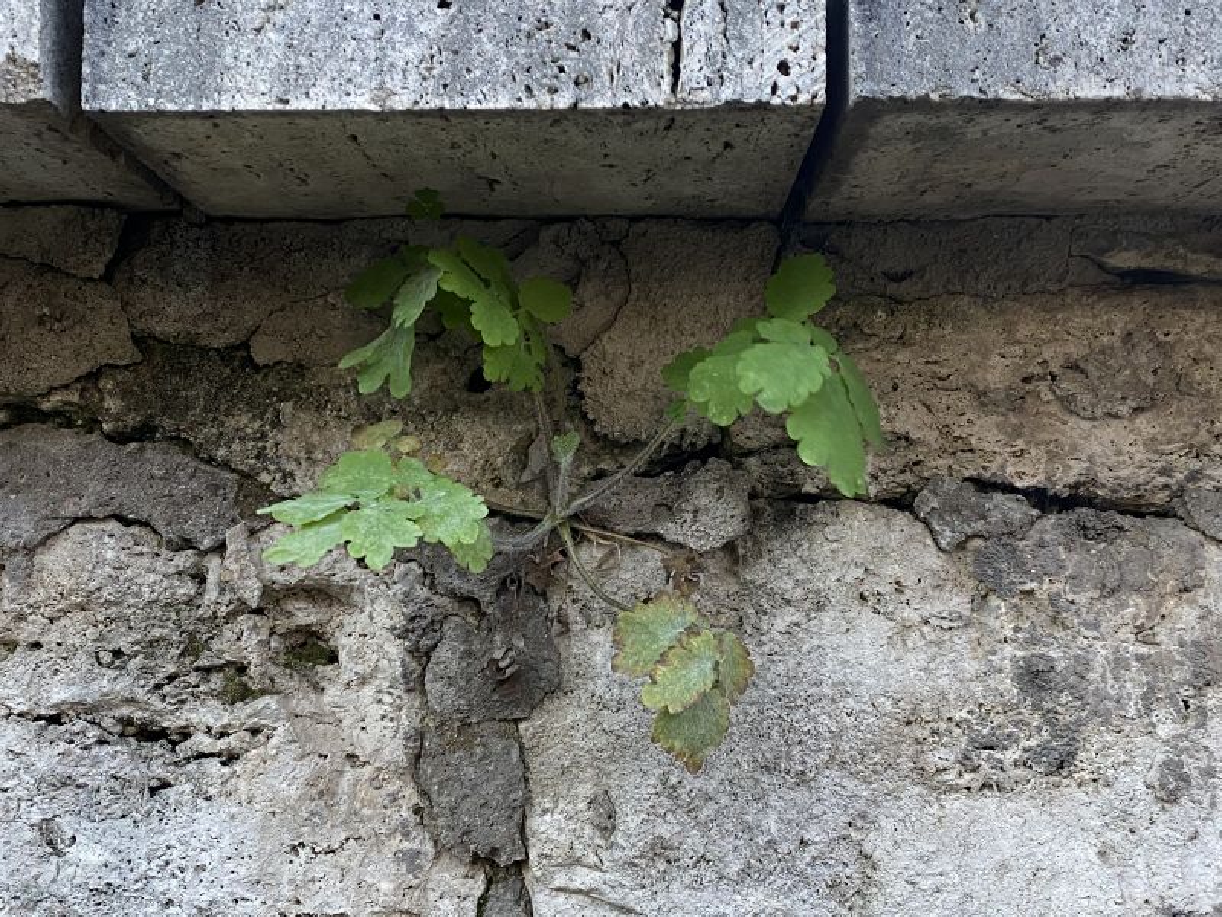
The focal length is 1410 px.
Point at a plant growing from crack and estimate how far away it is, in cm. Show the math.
Pixel: (517, 361)
Edges: (365, 430), (865, 489)
Apparent span = √((865 − 365)² + (489 − 430)²) = 503 px
Real span ≈ 21.8 cm
Distance = focal length × real span / apparent span = 1410 × 21.8 / 503 = 61.1 cm
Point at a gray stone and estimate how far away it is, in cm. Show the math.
Pixel: (680, 506)
Edges: (582, 514), (749, 502)
Apparent span = √((749 − 582)² + (514 − 502)²) = 167 px
Real span ≈ 8.1 cm
Distance = focal length × real span / apparent span = 1410 × 8.1 / 167 = 68.4 cm
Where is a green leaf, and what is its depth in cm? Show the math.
Pixel: (831, 437)
Edges: (816, 392), (853, 495)
Apparent span = √((853 − 816)² + (495 − 392)²) = 109 px
Real span ≈ 4.5 cm
Distance = focal length × real span / apparent span = 1410 × 4.5 / 109 = 58.2 cm
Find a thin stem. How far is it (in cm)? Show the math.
Pixel: (619, 474)
Edges: (562, 518), (674, 427)
Apparent span = √((674 − 562)² + (518 − 427)²) = 144 px
Real span ≈ 6.8 cm
Distance = focal length × real span / apparent span = 1410 × 6.8 / 144 = 66.6 cm
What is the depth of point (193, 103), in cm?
57.4
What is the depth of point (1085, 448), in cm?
67.9
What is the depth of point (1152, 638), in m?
0.67
